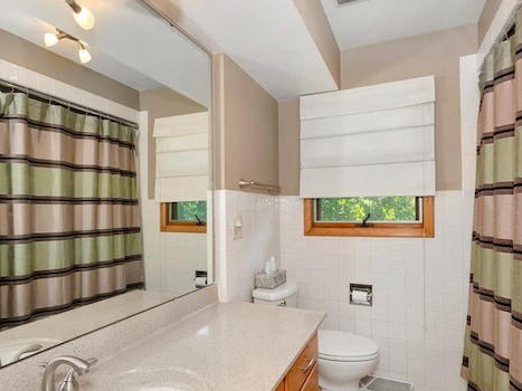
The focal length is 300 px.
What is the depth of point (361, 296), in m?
2.202
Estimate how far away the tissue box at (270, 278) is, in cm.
195.3
